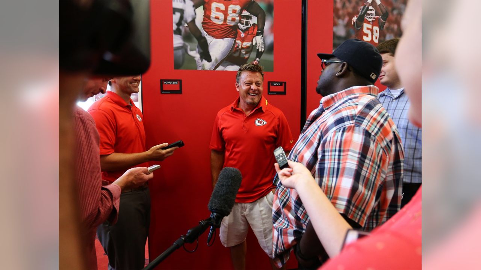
Need the black baseball cap near (359, 57)'s length. It's about 0.25 metres long.
Measure the width of the man in red polo shirt near (251, 158) from the image. Approximately 0.51 metres.
Looking at the picture, what's the actual width of the red polo shirt near (251, 145)? The red polo shirt near (251, 145): about 0.54 metres.
